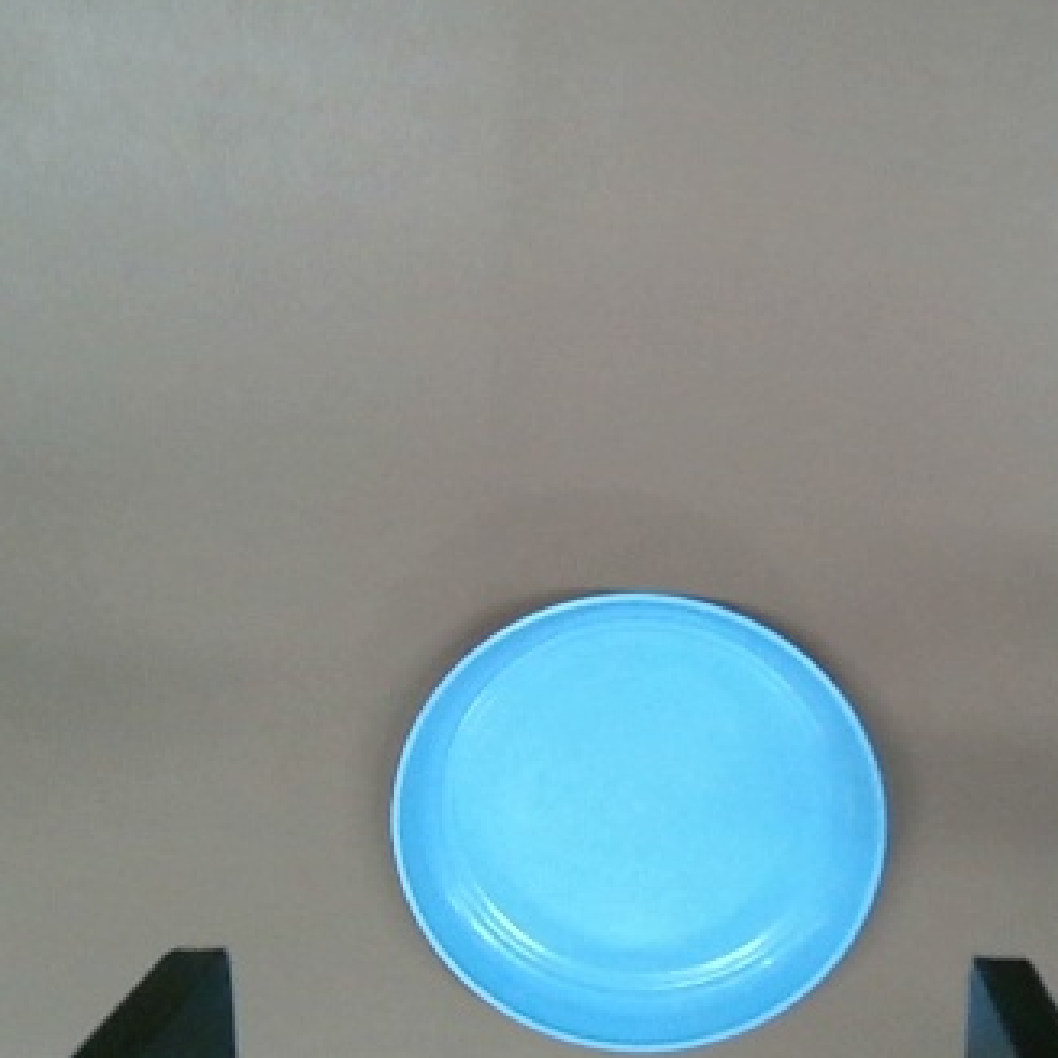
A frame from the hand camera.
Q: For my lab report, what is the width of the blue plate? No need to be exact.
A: 197 millimeters
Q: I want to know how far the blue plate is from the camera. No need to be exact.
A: 510 millimeters
